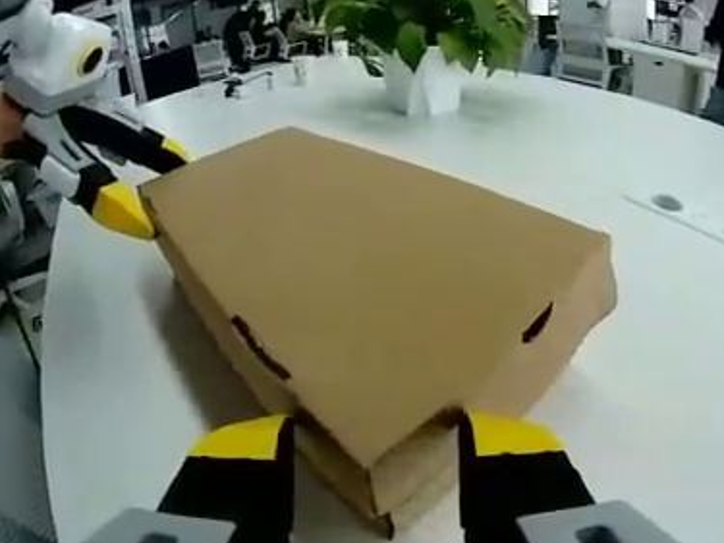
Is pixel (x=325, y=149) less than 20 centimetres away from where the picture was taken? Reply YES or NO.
NO.
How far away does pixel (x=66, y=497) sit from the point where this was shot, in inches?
It's 6.5 inches away.
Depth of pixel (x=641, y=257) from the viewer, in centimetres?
The depth is 29.3 centimetres.
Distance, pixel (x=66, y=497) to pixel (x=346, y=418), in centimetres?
I'd say 20.2 centimetres.
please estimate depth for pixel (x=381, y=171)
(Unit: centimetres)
Looks like 24.8 centimetres.
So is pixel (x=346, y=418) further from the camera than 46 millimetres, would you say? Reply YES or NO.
YES.
